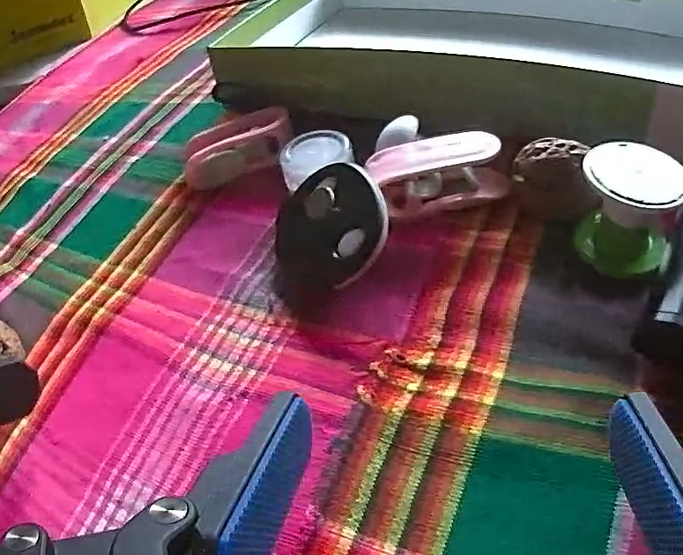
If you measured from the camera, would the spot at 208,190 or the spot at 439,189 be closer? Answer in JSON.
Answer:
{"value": "spot at 439,189"}
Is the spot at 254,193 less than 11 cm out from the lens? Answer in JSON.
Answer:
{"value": false}
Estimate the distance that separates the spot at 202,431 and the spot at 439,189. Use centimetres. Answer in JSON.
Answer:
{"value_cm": 11.1}
